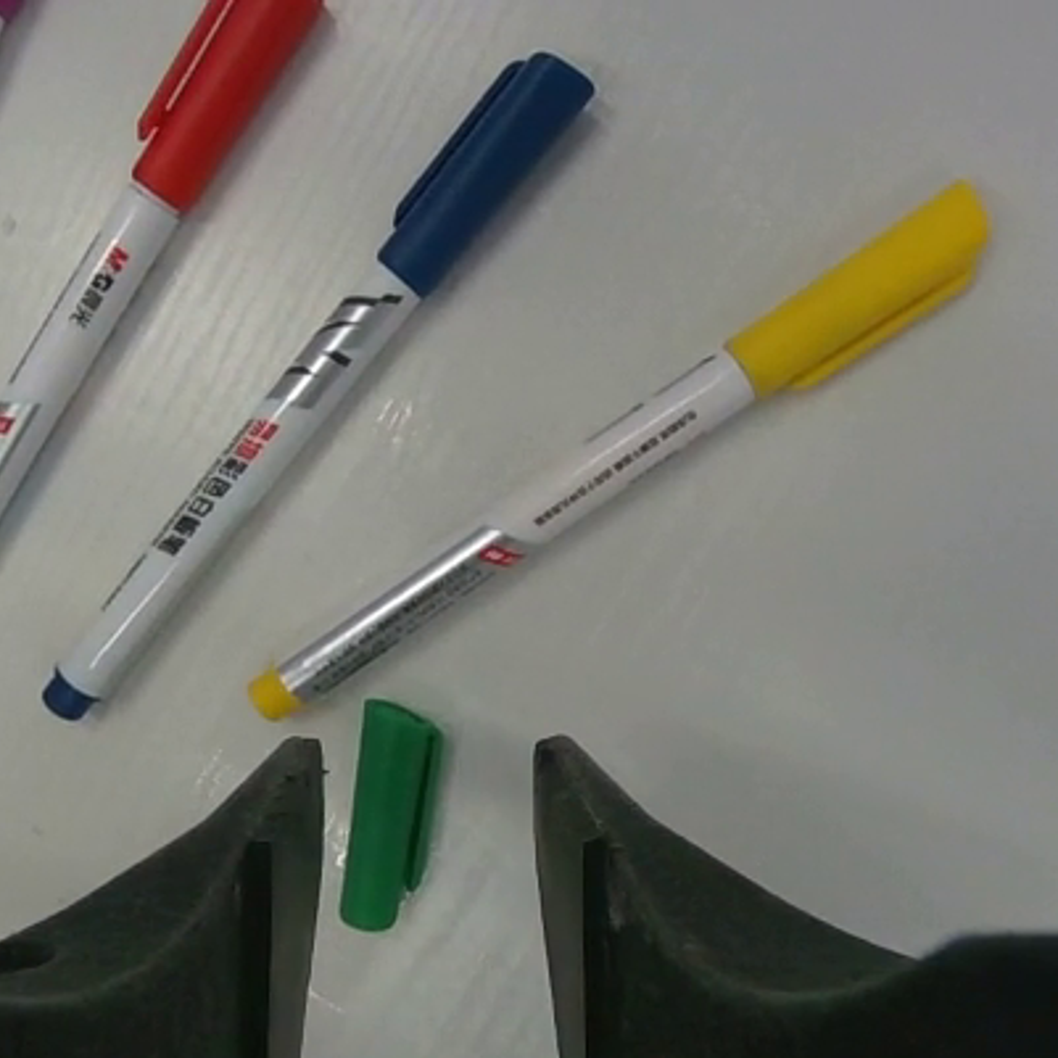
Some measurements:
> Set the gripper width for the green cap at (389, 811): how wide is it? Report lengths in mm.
about 15 millimeters
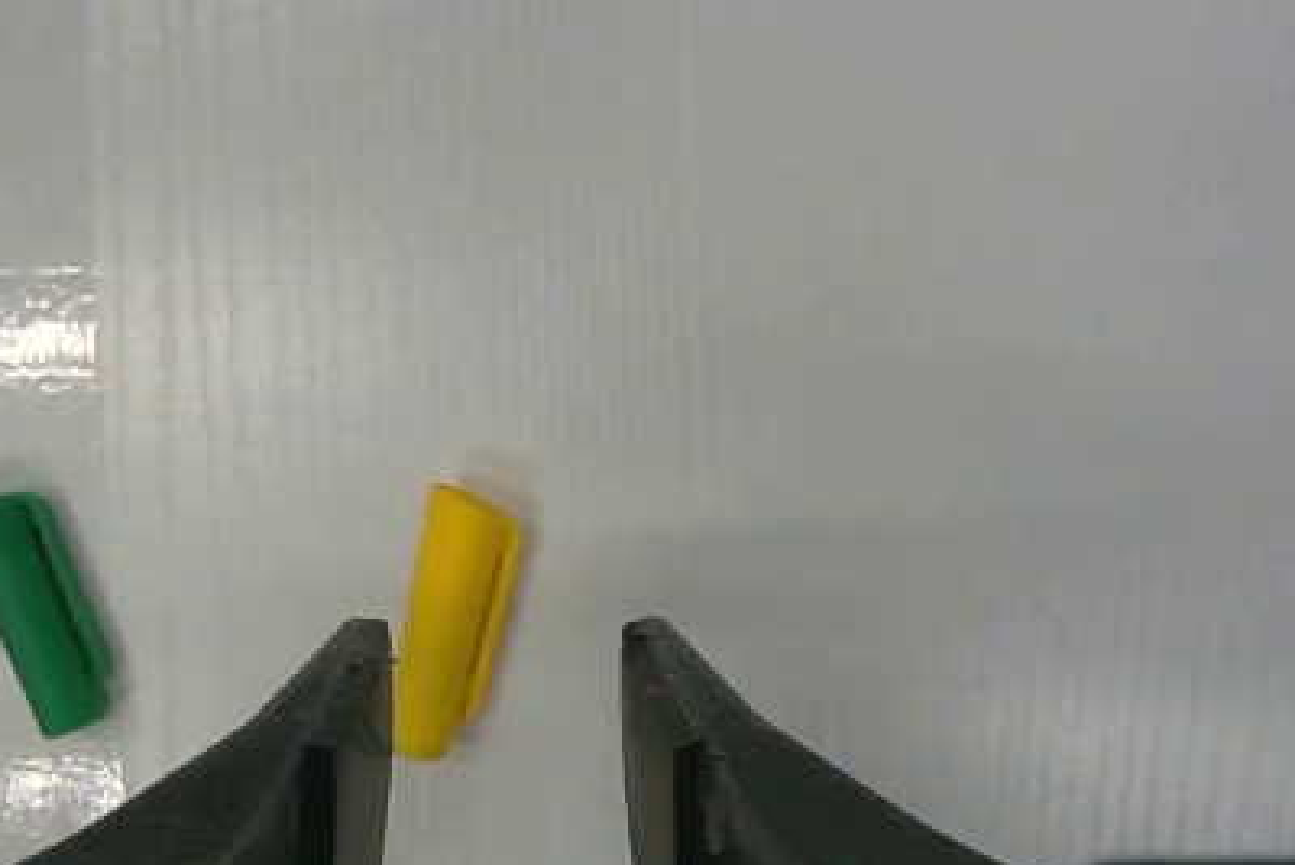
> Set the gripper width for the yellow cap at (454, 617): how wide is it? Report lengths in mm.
about 15 millimeters
